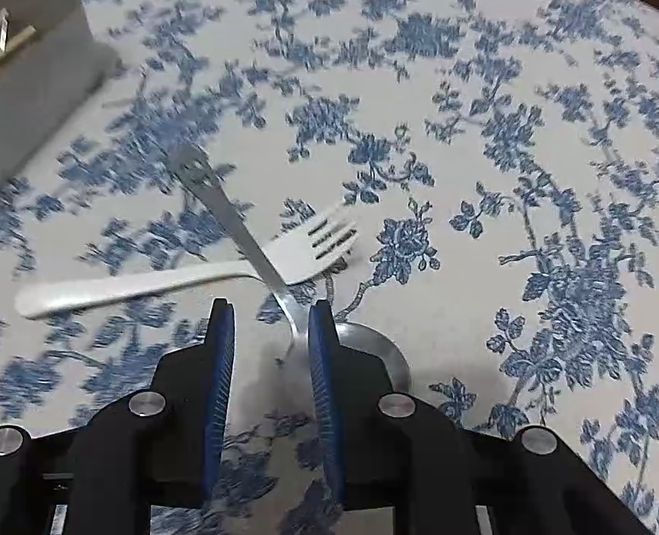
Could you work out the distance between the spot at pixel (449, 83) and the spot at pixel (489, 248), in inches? 4.8 in.
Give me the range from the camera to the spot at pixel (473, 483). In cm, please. 7.3 cm.
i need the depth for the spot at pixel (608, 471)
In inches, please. 6.4 in.
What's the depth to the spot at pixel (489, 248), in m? 0.212 m.
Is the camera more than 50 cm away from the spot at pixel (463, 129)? No.
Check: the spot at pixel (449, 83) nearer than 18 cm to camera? No.
